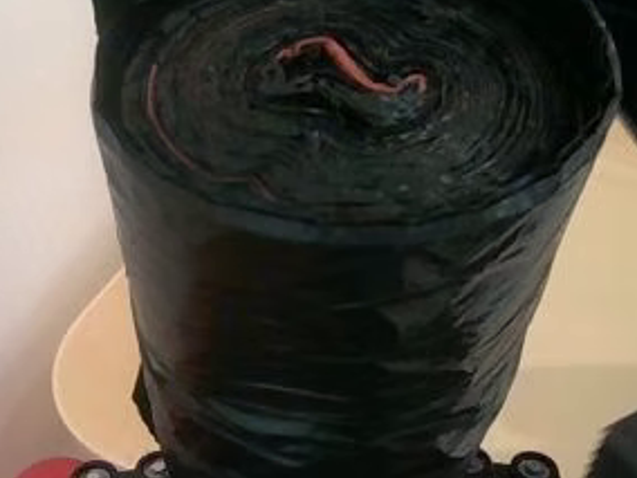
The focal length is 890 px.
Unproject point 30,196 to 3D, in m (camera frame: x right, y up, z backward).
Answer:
(-0.104, 0.015, -0.316)

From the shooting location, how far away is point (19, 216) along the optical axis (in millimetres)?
313

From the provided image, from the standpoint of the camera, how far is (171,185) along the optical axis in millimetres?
75

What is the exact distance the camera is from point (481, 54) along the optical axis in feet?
0.29

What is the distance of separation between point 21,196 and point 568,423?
24.4cm

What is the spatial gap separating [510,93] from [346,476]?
49 mm

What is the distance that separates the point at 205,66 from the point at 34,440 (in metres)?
0.30

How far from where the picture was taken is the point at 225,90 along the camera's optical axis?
0.275 feet

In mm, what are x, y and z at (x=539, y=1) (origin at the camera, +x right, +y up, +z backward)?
(22, 24, -91)

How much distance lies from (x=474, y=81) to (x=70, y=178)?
27.5cm

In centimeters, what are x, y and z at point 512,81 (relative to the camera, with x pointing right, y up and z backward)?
(1.9, 1.5, -8.7)

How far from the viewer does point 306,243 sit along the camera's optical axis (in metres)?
0.07

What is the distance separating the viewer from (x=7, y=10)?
285 mm

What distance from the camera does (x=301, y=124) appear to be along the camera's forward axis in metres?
0.08

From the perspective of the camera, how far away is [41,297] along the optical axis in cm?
33.5

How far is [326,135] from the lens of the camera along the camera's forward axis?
0.268ft
